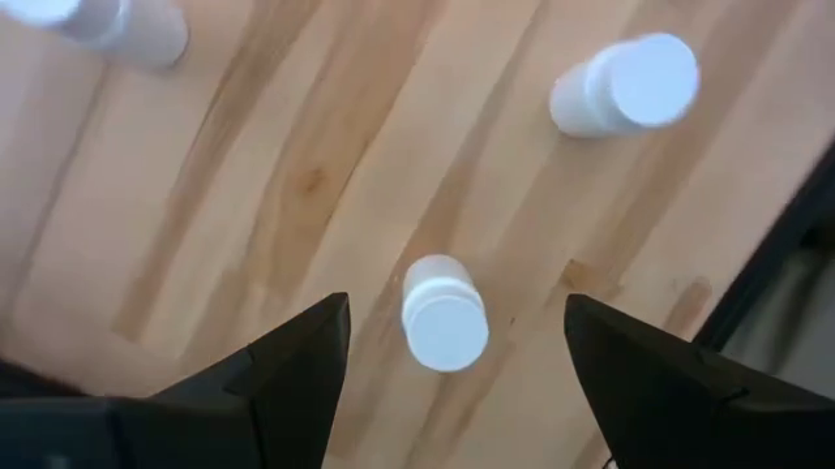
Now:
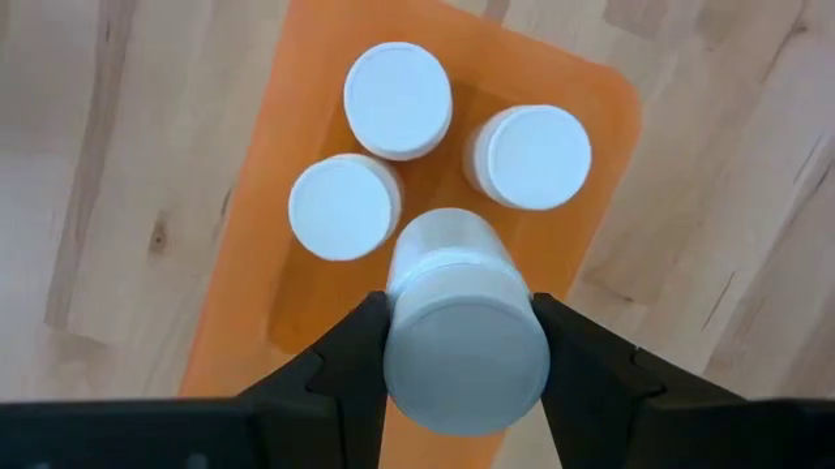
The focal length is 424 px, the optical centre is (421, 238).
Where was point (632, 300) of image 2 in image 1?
out of view
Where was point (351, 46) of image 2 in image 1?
out of view
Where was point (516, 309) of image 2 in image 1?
moved
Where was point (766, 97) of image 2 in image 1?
out of view
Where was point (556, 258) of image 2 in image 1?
out of view
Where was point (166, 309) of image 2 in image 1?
out of view
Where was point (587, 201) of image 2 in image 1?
out of view
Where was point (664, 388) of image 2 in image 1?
on the gripper
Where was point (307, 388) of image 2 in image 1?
on the gripper
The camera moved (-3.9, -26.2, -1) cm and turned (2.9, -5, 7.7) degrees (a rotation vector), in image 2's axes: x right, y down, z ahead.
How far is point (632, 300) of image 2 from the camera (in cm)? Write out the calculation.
Same point in image 1: out of view, so can't triangulate
Depth by eye ≈ 24.5 cm
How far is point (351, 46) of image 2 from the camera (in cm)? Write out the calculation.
Same point in image 1: out of view, so can't triangulate
Depth by eye ≈ 21.5 cm
